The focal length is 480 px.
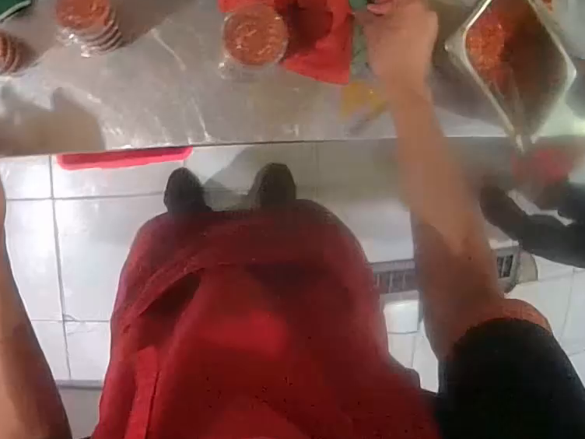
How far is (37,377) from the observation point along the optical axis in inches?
15.22

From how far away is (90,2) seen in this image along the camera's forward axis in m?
0.36

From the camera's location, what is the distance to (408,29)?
0.47 meters

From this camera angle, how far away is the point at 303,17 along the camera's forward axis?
0.53 meters

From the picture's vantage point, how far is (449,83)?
0.61m

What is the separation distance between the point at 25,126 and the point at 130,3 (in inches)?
7.68

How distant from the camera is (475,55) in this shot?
565mm

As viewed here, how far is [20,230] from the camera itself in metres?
1.35

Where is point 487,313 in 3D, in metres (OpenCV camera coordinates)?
(0.166, 0.077, 0.371)

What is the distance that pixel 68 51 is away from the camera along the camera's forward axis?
0.49m

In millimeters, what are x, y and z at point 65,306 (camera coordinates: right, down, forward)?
(-704, 290, 1383)

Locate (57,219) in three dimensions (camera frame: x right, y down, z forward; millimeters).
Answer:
(-718, 6, 1349)

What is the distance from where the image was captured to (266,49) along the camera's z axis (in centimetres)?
41.1
